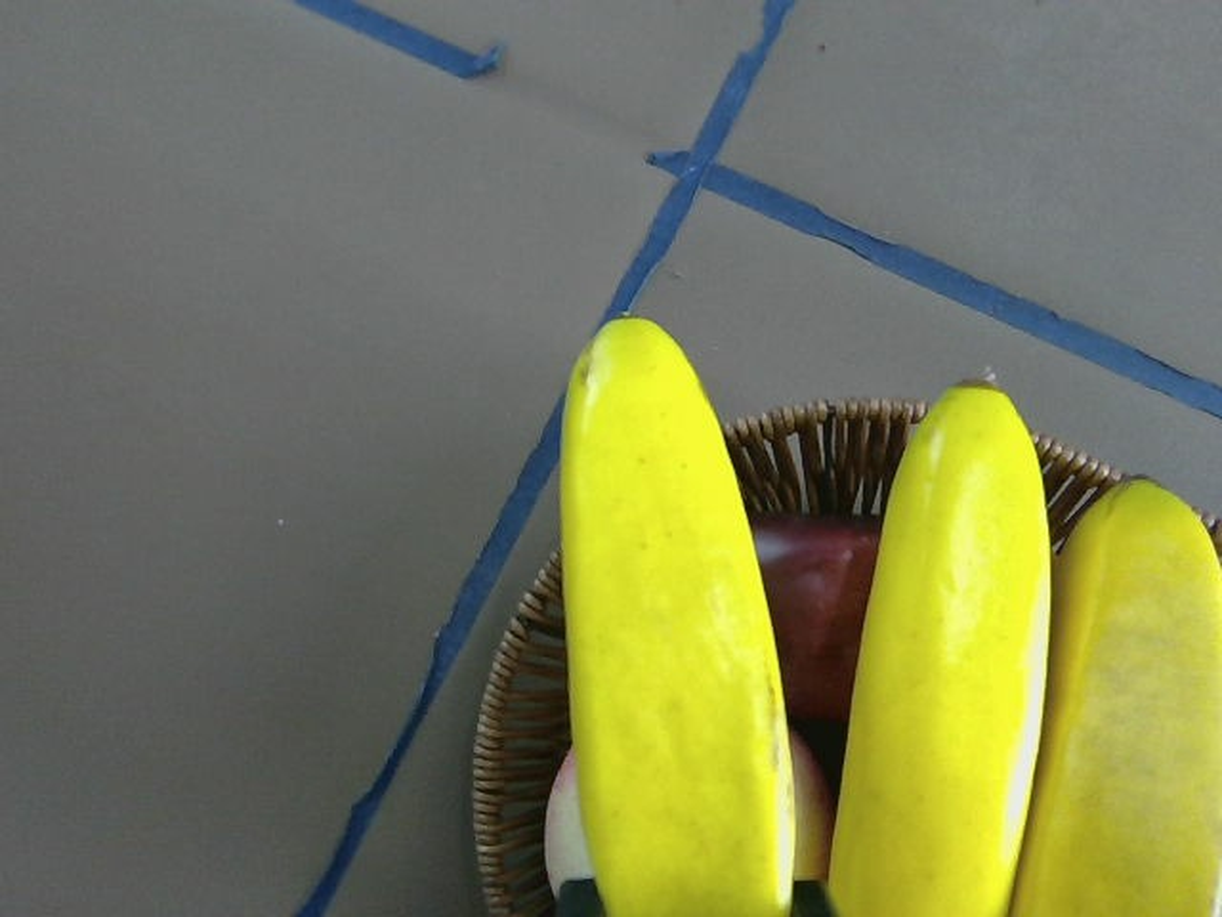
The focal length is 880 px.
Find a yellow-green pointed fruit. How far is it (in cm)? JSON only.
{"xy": [680, 736], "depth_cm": 12.4}
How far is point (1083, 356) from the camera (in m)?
0.294
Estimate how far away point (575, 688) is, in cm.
13.6
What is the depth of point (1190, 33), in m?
0.297
